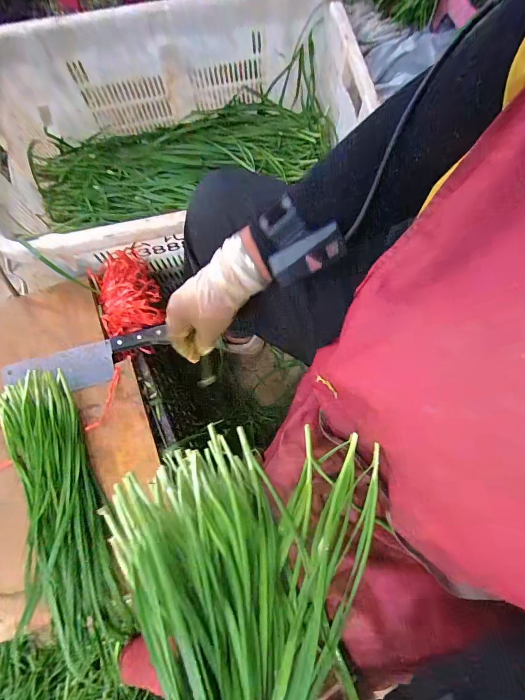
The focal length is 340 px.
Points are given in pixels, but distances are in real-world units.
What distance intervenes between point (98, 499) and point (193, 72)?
91.4cm

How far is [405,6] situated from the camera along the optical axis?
120.1 centimetres

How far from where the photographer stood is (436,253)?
0.209m

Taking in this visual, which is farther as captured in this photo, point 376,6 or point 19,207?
point 376,6

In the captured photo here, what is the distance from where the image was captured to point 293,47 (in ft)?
2.741

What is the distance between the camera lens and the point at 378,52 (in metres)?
1.146

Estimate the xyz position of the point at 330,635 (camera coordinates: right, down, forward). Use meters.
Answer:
(0.059, 0.246, 0.253)

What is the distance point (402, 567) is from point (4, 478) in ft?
1.840

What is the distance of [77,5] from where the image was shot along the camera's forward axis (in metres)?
1.235

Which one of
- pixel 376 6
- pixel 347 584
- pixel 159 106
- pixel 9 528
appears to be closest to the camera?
pixel 347 584

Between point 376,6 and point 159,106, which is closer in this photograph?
point 159,106

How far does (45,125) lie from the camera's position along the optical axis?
847mm

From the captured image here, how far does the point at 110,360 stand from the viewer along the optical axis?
0.566m

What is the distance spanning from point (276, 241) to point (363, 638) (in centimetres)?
37.1

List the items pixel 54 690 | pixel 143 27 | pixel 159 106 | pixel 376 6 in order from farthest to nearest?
pixel 376 6 > pixel 159 106 > pixel 143 27 > pixel 54 690

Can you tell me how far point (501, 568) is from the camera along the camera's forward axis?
0.550 ft

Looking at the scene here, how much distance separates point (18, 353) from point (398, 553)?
24.98 inches

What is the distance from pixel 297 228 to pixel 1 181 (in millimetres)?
600

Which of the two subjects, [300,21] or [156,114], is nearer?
[300,21]

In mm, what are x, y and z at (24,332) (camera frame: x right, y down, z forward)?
(-389, -19, 586)

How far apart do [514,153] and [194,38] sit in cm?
85.0

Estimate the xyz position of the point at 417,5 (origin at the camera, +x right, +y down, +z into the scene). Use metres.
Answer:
(0.492, -1.049, 1.170)

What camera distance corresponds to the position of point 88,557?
0.448 meters
